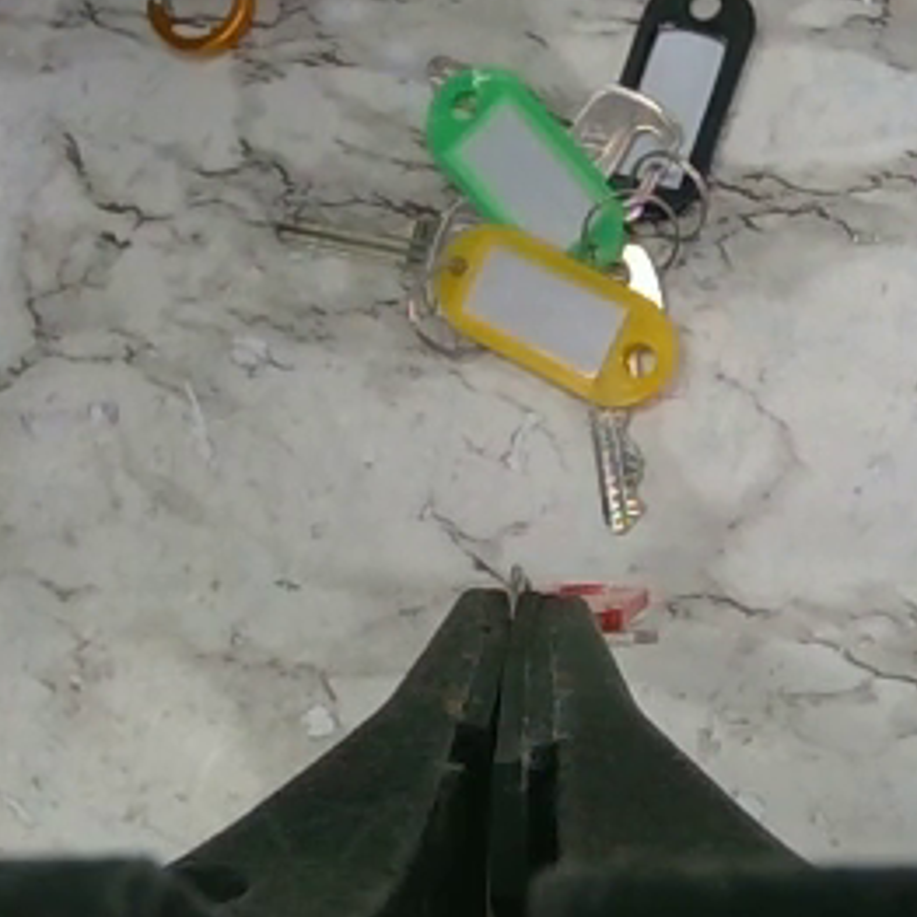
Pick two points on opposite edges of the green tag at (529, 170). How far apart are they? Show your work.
Physical span ~ 2.2 cm
Opposite edges: (484, 212), (569, 134)
Span in the image = sqrt((569 - 484)**2 + (212 - 134)**2) = 115 px
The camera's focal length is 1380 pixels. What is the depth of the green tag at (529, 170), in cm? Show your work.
Distance from the camera = focal length * physical span / span in the image = 1380 * 2.2 / 115 = 26.4 cm
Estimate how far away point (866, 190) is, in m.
0.25
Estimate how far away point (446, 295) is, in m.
0.26
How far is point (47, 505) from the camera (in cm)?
27.9
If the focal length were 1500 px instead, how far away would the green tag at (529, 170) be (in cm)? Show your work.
Distance from the camera = focal length * physical span / span in the image = 1500 * 2.2 / 115 = 28.7 cm
